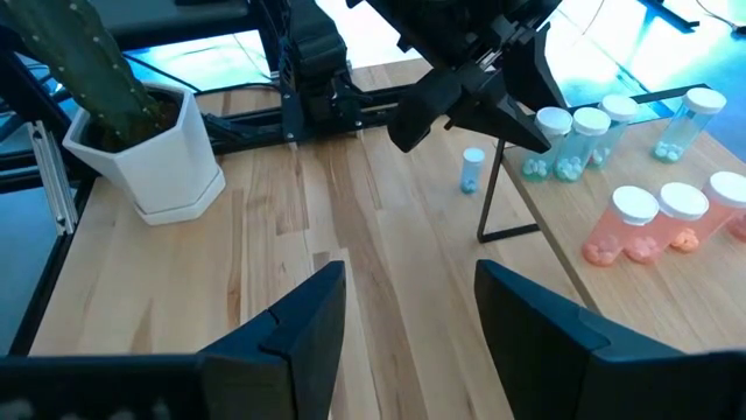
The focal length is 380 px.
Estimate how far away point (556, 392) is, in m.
0.067
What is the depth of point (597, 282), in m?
0.266
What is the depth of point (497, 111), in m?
0.268
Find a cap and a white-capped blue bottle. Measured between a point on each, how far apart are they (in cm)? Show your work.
Cap: at (682, 200), depth ≈ 23.3 cm
White-capped blue bottle: at (703, 104), depth ≈ 29.3 cm
Gap in the image plane ≈ 10.0 cm
Depth gap = 29.3 - 23.3 = 6.0 cm
Straight-line distance = √(gap in the image plane² + depth gap²) = √(10.0² + 6.0²) = 11.7 cm
